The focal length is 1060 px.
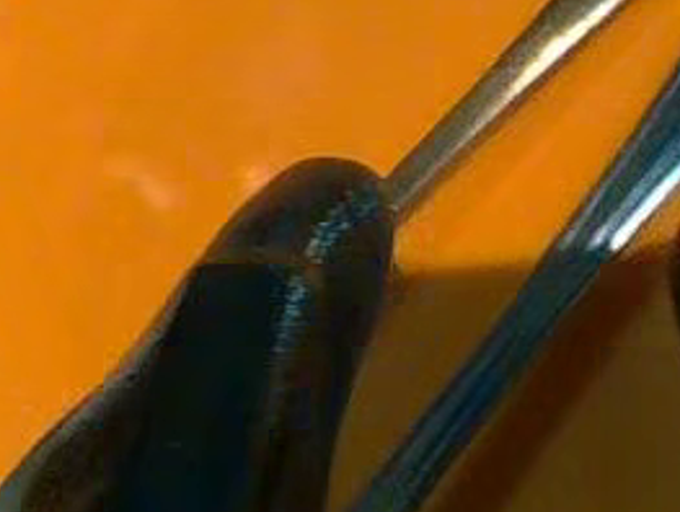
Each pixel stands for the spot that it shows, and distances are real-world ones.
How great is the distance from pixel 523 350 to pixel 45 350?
83 millimetres

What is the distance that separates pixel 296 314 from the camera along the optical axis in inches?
2.98

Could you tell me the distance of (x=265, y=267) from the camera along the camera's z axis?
0.263 ft

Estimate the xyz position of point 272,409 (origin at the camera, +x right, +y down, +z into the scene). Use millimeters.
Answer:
(-4, 10, 68)

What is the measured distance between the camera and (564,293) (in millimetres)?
126

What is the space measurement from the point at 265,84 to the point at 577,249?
0.208 feet

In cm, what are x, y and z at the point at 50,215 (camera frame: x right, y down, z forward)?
(-4.9, -0.7, 18.2)

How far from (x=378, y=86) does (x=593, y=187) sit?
0.040 metres

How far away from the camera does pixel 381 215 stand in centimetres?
11.5

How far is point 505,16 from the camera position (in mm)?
145

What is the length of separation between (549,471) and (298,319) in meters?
0.057

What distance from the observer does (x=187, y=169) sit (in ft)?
0.558

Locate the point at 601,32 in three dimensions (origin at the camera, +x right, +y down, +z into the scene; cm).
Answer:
(3.5, -3.0, 13.7)

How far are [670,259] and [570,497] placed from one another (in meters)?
0.029

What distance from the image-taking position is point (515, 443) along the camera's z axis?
0.124 metres

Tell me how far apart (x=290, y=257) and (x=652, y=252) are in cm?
5.6

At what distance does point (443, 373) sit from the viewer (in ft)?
0.437

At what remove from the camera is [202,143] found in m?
0.170
